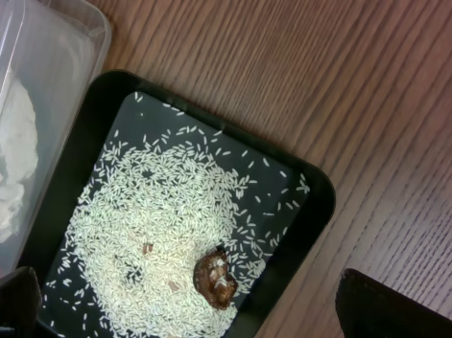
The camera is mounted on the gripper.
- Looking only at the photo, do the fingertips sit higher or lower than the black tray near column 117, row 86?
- lower
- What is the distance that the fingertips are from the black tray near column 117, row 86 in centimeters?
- about 18.5 centimeters
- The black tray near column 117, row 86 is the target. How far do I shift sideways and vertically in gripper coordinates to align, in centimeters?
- left: 5.4 centimeters; up: 3.1 centimeters
